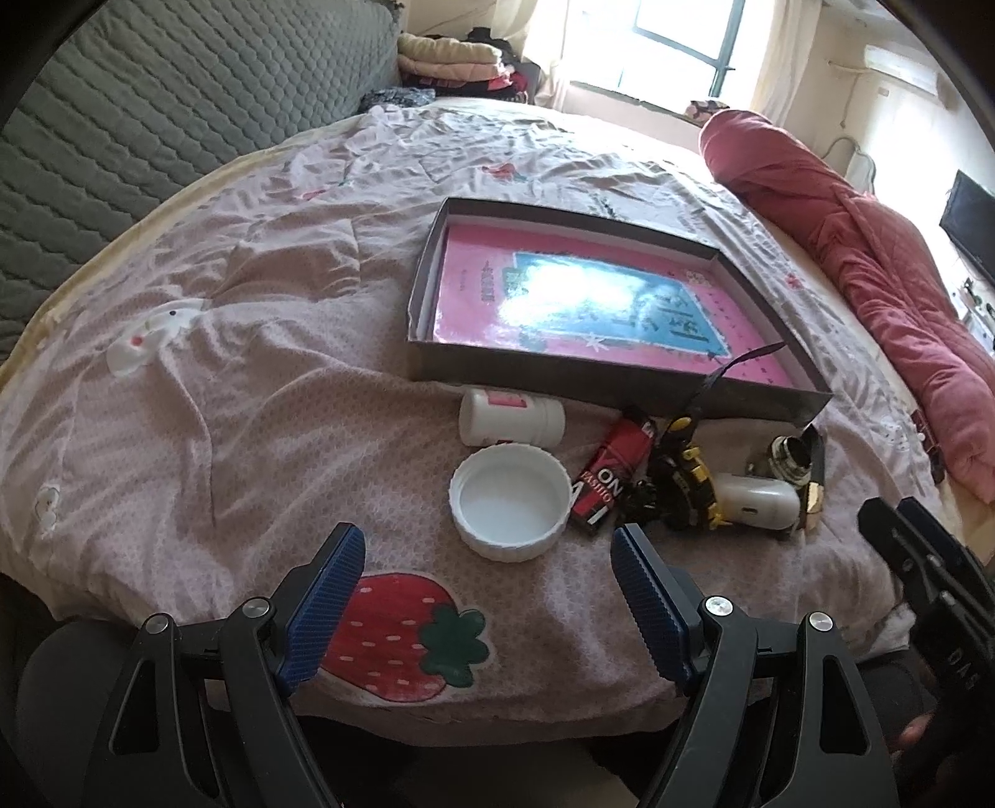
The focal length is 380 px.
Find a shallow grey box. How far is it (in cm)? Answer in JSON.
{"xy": [616, 385], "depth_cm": 19.4}
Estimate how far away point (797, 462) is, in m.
0.177
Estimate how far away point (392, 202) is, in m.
0.352
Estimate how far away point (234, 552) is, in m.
0.139
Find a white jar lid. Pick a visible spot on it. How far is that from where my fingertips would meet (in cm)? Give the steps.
Where the fingertips would meet: at (490, 526), depth ≈ 13.1 cm
White jar lid: at (509, 492), depth ≈ 15.9 cm
Ahead = object depth − fingertip depth = 15.9 − 13.1 = 2.8 cm
Right of the fingertips ≈ 0.8 cm
Down from the fingertips ≈ -0.7 cm
Straight-line distance = √(ahead² + right² + down²) = √(2.8² + 0.8² + (-0.7)²) = 3.0 cm
